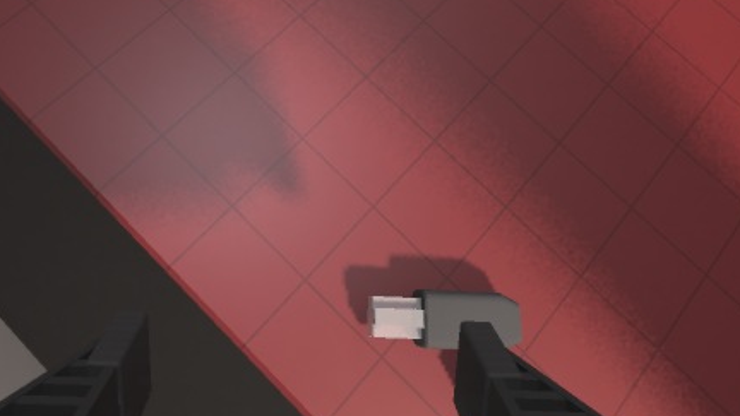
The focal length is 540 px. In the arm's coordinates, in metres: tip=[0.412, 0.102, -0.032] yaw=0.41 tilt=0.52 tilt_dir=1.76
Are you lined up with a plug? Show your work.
Plug: pixel (442, 317)
Going straight down, the gripper lands at: (280, 338)
Offset right in the picture: about 0.047 m
Offset up in the picture: about 0.008 m
Picture right, in the arm's axes = (cos(yaw), sin(yaw)) = (cos(0.41), sin(0.41)) = (0.917, 0.399)
Picture up, in the arm's axes = (-sin(yaw), cos(yaw)) = (-0.399, 0.917)
Move = offset right * picture right + offset up * picture up = 0.047 * (0.917, 0.399) + 0.008 * (-0.399, 0.917) = (0.040, 0.026) m
New position = tip + move = (0.412, 0.102) + (0.040, 0.026) = (0.452, 0.128) m
Length of the move = sqrt(0.040^2 + 0.026^2) = 0.048 m
Lined up (within 0.02 m)? 0.048 >= 0.02, so no
